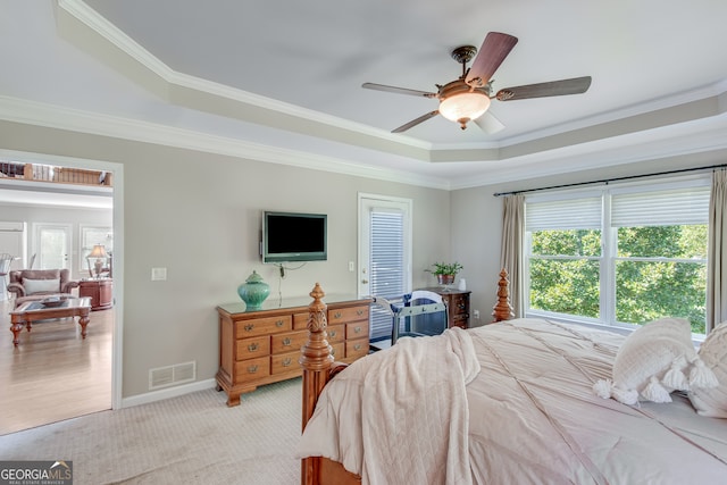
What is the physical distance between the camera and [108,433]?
264cm

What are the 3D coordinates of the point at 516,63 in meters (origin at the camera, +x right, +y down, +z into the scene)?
(1.10, -1.29, 2.47)

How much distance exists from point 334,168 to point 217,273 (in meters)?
1.88

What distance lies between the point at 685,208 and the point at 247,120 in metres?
4.34

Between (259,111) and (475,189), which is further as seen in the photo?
(475,189)

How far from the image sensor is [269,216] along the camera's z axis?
3.71m

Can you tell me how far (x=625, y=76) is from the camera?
2.64 meters

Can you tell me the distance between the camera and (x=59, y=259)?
30.7ft

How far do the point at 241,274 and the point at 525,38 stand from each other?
10.5 feet

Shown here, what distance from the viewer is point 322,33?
7.04 ft

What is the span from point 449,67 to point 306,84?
1.13 m

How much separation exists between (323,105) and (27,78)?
2057mm

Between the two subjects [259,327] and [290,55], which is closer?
[290,55]

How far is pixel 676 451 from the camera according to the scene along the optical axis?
1.08m

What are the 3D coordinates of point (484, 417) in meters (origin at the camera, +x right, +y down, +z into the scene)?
(0.47, 0.68, 1.34)

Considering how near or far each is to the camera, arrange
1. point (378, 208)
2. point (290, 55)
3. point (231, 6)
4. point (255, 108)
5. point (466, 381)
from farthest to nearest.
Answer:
point (378, 208) → point (255, 108) → point (290, 55) → point (231, 6) → point (466, 381)

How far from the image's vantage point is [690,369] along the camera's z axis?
54.2 inches

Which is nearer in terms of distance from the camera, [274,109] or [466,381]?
[466,381]

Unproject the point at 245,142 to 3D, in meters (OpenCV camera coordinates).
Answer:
(-1.23, -1.04, 3.59)

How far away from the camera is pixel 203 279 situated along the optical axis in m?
3.45

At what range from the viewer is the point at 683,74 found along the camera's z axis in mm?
2590

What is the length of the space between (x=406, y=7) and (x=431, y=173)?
3.26 metres

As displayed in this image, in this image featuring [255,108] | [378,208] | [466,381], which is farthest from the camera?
[378,208]
